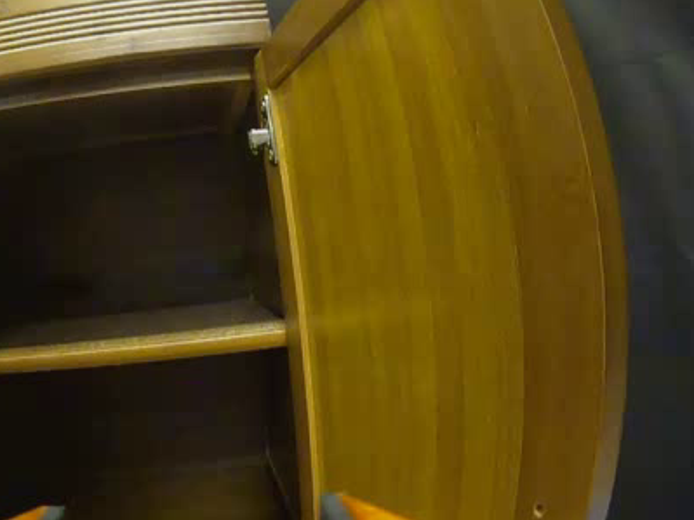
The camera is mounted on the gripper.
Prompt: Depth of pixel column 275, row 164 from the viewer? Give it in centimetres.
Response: Approximately 37.7 cm

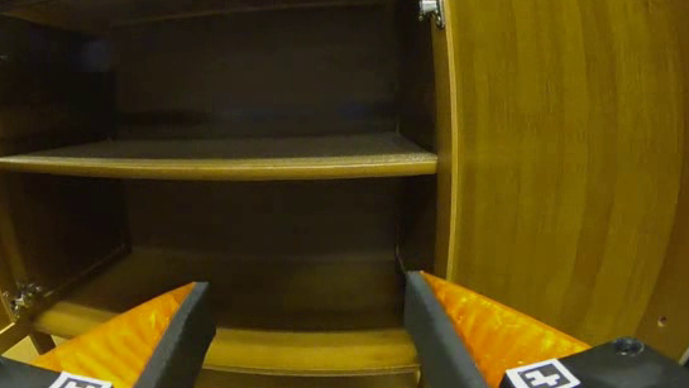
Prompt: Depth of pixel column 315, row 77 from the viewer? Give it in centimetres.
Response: Approximately 69.4 cm

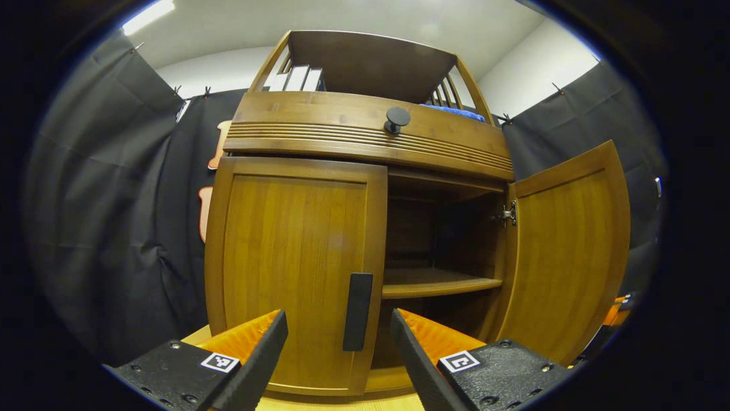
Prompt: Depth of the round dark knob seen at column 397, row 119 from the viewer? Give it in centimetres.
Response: Approximately 29.8 cm

